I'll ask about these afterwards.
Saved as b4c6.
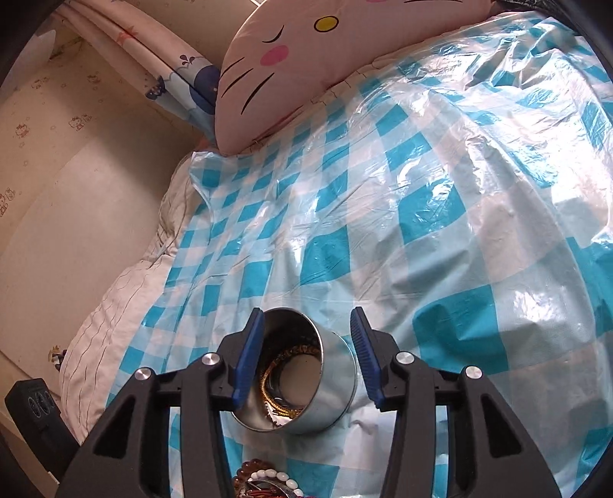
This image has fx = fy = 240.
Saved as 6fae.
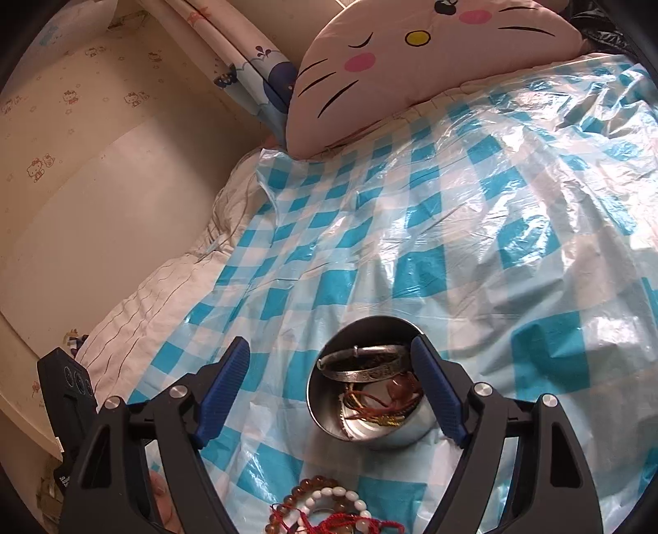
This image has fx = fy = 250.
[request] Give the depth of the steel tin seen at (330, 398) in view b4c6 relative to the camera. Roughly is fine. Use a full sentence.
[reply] Seen from the camera, the steel tin seen at (330, 398) in view b4c6 lies at a depth of 13 cm.
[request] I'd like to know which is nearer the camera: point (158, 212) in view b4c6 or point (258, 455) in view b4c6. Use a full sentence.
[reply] In the depth comparison of point (158, 212) in view b4c6 and point (258, 455) in view b4c6, the closer one is point (258, 455) in view b4c6.
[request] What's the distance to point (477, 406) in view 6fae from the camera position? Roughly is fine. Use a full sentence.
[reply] Point (477, 406) in view 6fae appears at a camera distance of 7 cm.
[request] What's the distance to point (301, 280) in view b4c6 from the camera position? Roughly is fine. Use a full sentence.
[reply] The distance from the camera to point (301, 280) in view b4c6 is 24 cm.
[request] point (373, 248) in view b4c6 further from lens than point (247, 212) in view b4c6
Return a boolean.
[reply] False
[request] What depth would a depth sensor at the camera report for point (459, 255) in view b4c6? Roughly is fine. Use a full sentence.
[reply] The distance between the lens and point (459, 255) in view b4c6 is 12 cm.
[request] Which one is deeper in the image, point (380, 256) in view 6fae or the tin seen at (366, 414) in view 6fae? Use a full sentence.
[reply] Between the tin seen at (366, 414) in view 6fae and point (380, 256) in view 6fae, the greater distance from the camera belongs to point (380, 256) in view 6fae.
